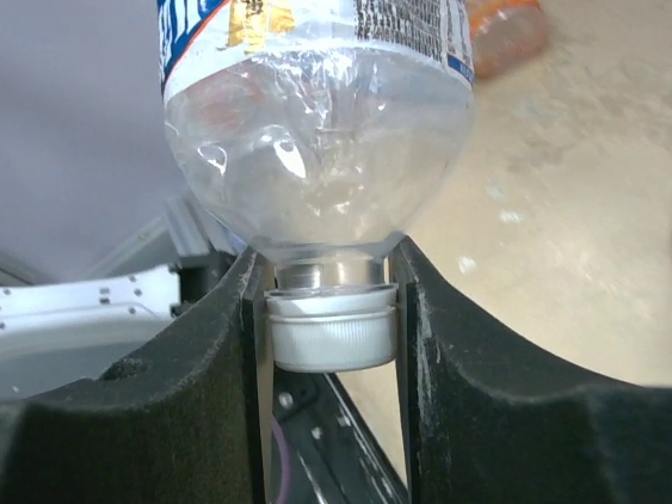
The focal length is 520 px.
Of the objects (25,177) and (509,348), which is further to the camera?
(25,177)

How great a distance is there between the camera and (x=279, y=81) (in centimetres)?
12.4

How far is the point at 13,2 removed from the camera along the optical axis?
49.7 cm

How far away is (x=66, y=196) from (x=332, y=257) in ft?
1.926

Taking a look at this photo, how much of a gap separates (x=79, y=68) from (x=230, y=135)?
0.522 meters

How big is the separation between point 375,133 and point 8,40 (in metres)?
0.543

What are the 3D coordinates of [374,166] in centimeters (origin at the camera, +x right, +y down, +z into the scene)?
(0.9, -2.1, 12.9)

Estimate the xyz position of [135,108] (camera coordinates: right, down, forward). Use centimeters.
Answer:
(-23.4, -16.7, 60.0)

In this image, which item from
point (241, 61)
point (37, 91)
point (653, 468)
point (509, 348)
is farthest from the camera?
point (37, 91)

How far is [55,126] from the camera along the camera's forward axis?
0.572 metres

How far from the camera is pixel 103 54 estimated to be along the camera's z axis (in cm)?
55.6

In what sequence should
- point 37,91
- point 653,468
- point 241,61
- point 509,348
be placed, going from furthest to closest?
1. point 37,91
2. point 241,61
3. point 509,348
4. point 653,468

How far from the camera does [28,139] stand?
1.865ft

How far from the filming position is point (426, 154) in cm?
13.7

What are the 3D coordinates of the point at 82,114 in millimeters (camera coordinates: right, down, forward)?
(-286, -155, 578)

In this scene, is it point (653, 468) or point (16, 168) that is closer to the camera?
point (653, 468)

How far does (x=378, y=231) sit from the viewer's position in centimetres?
13.1

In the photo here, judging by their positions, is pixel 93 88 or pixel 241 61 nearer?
pixel 241 61

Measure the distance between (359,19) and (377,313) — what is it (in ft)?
0.236

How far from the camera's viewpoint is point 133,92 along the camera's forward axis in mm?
591

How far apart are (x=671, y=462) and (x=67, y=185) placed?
0.674 meters

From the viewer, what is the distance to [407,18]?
13.2 centimetres

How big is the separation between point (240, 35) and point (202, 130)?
25 millimetres
